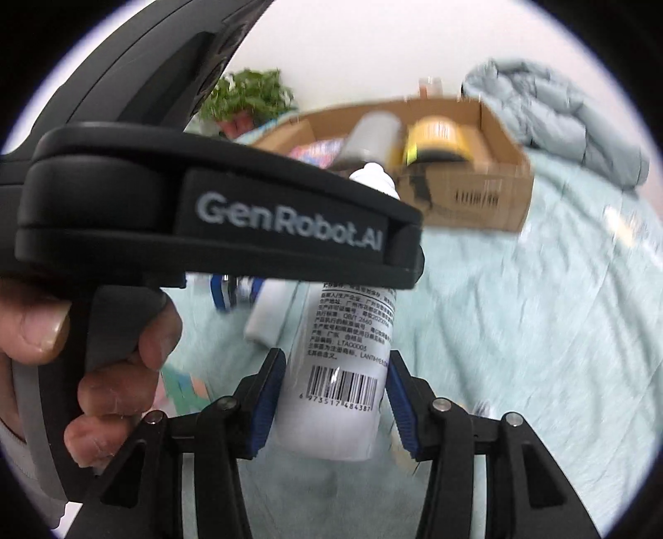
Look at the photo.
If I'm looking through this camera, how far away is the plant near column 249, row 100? 70.3 cm.
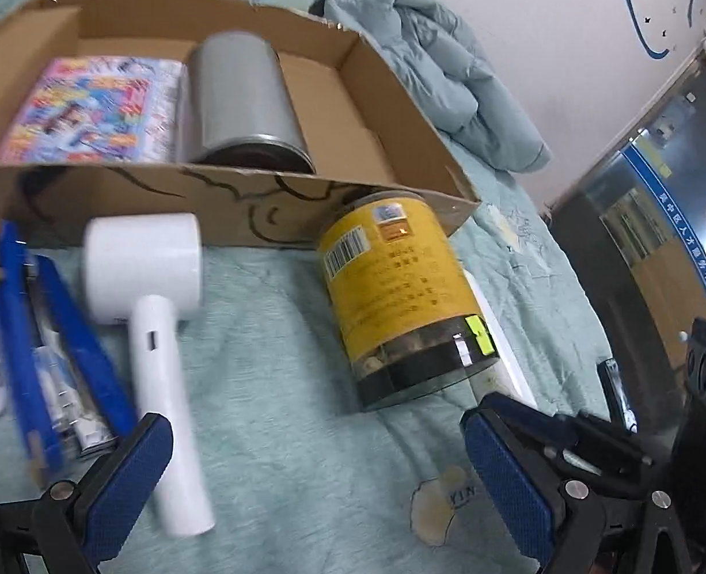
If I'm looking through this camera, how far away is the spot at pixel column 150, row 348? 13.7 cm.
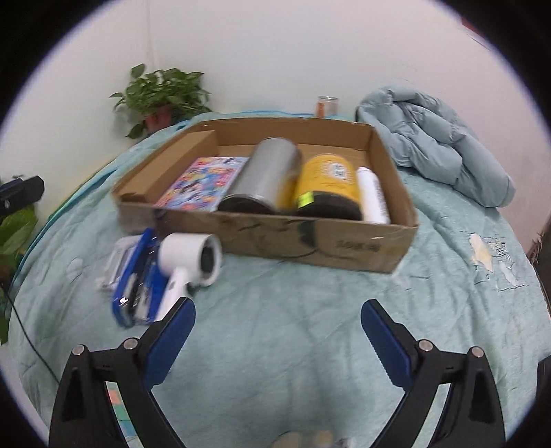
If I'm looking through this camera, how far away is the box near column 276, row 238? 22.3 cm.
